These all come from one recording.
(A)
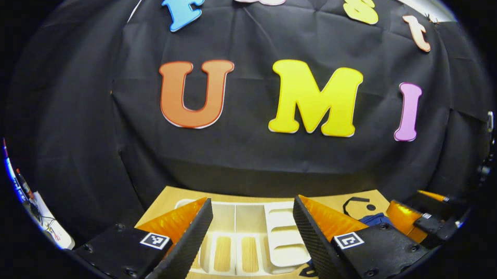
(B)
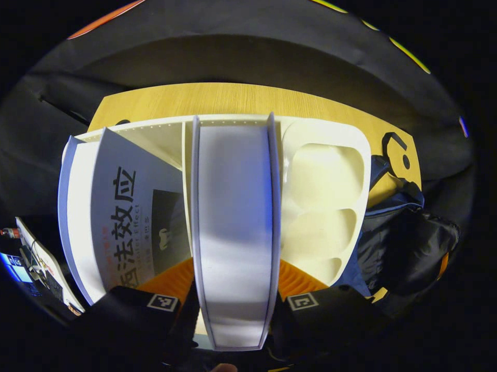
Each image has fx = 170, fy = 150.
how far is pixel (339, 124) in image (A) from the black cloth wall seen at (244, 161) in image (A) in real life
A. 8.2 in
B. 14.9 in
B
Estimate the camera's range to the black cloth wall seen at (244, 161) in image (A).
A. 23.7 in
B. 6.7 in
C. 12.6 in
A
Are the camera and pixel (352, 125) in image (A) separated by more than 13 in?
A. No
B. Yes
B
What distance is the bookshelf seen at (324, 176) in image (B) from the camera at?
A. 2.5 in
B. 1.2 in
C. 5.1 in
C
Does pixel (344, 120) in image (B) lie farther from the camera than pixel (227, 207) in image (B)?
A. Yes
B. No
A
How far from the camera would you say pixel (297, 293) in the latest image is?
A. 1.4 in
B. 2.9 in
B
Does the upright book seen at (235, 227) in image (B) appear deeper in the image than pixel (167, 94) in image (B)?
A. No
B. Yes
A
